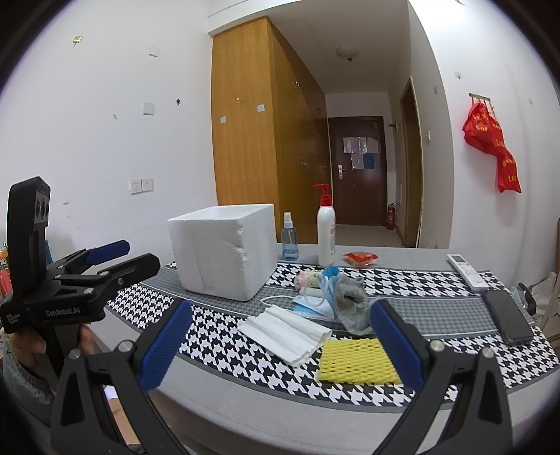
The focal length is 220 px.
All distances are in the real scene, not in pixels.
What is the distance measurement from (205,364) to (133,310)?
9.29 inches

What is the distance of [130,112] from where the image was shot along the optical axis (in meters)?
0.904

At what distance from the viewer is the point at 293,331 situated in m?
0.289

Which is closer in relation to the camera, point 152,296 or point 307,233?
point 152,296

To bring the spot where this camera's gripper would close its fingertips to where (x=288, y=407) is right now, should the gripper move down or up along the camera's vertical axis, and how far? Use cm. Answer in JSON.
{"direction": "down", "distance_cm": 14.3}

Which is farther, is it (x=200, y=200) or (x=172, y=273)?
(x=200, y=200)

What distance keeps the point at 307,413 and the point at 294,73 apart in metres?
2.552

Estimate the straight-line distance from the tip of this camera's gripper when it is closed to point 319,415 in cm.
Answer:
15.3

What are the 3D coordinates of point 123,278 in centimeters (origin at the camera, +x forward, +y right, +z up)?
(12.0, -11.0, -2.8)

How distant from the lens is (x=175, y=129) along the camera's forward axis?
4.195 feet

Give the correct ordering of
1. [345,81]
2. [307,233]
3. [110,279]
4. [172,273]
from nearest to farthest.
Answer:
[110,279]
[172,273]
[307,233]
[345,81]

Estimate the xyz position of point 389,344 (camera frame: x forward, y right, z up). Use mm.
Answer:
(80, 50, -48)

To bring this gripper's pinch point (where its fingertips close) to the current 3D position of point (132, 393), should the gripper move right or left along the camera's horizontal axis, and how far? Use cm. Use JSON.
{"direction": "left", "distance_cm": 4.6}

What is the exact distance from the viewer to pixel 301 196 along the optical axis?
2.143 m

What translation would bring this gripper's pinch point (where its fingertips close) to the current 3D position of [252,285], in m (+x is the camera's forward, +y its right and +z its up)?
(0.271, -0.053, -0.054)

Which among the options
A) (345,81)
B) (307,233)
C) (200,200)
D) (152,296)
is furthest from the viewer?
(345,81)

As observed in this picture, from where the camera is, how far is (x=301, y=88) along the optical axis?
2021 millimetres

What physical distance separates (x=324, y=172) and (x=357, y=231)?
1131 mm

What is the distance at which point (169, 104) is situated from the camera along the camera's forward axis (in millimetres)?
1168

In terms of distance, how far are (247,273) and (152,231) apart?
1138mm

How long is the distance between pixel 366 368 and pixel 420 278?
30.0cm

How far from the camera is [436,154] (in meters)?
1.256

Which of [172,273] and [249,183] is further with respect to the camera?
[249,183]

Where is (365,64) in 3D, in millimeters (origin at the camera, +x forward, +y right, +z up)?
(2032, 1166, 2377)

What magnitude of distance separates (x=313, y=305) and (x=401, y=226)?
3076 mm

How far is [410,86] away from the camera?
1508 millimetres

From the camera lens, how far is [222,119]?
5.163 feet
